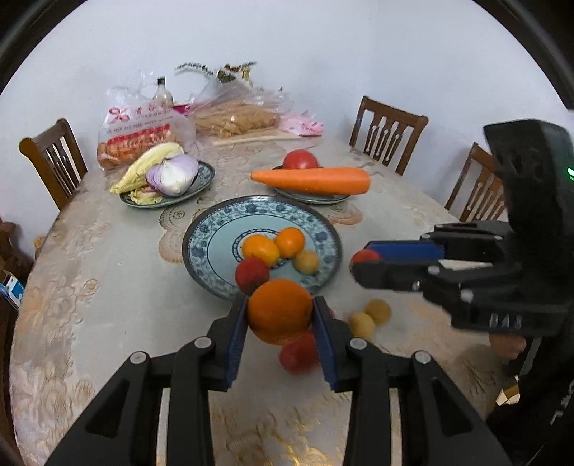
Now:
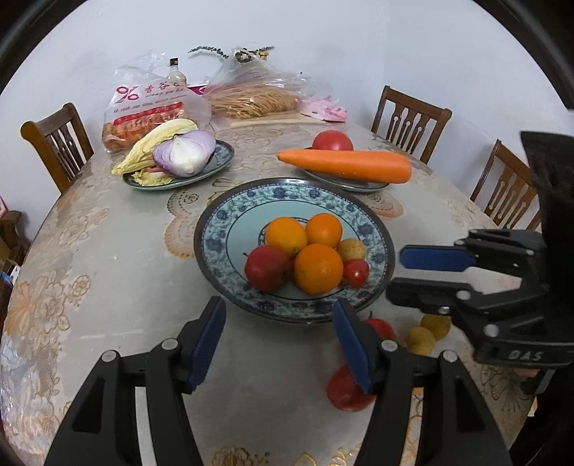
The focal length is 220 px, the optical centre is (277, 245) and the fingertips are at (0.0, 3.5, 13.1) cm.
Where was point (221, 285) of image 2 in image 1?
[203, 282]
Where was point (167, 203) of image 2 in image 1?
[159, 218]
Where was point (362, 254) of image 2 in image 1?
[317, 256]
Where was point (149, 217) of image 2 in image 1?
[144, 230]
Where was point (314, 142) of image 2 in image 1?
[284, 161]
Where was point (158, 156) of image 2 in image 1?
[150, 179]
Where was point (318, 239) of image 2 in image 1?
[284, 247]
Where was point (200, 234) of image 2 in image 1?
[187, 244]
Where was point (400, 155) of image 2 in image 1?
[361, 168]
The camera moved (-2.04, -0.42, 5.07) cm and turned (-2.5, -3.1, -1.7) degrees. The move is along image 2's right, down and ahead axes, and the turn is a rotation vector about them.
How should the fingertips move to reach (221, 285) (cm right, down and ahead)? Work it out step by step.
Same point in image 1: (203, 282)
Lens distortion: too large to triangulate
Depth by eye ≈ 14.7 cm
Right of the camera ≈ -3.9 cm
Down from the camera ≈ 2.8 cm
From the fingertips = (right, down, depth) - fingertips = (-3.9, 2.8, 14.7) - (0.0, 3.5, 13.1) = (-3.9, -0.7, 1.6) cm
Between the fingers? no
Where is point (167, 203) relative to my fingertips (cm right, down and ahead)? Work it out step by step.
Same point in image 1: (159, 218)
Lens distortion: too large to triangulate
Depth by eye ≈ 23.9 cm
Right of the camera ≈ -13.4 cm
Down from the camera ≈ -5.1 cm
From the fingertips = (right, down, depth) - fingertips = (-13.4, -5.1, 23.9) - (0.0, 3.5, 13.1) = (-13.4, -8.6, 10.8) cm
Between the fingers? no
